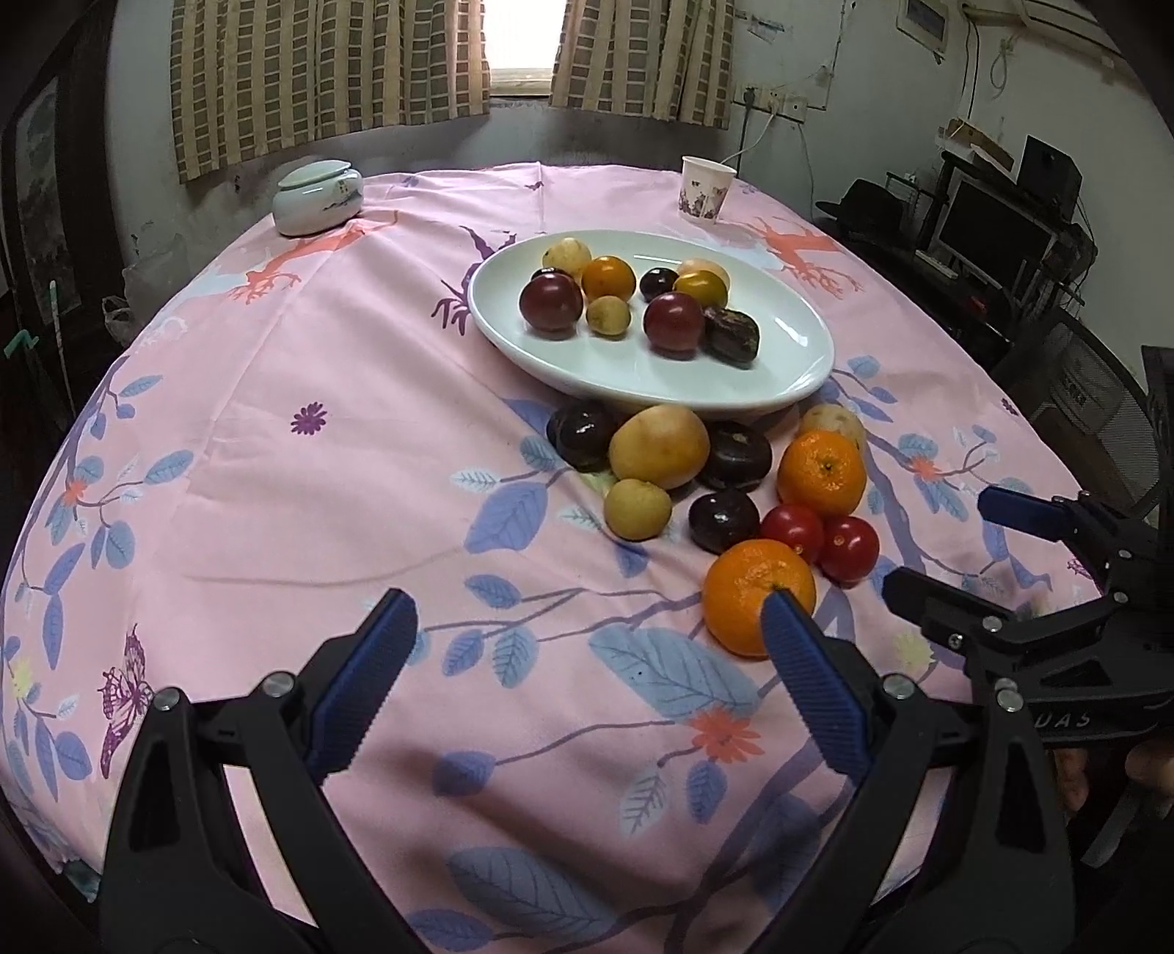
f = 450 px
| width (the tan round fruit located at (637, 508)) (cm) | 2.9 |
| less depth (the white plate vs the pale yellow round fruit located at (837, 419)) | pale yellow round fruit |
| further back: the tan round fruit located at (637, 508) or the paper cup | paper cup |
